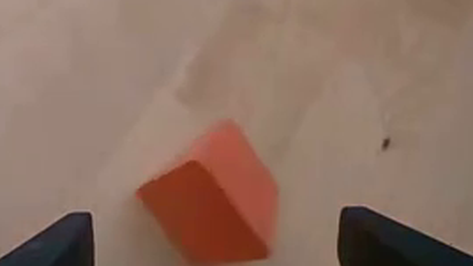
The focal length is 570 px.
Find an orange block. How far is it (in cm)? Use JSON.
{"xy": [210, 199], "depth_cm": 14.3}
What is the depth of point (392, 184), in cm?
20.7
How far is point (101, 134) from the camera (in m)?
0.167
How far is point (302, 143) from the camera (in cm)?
19.5
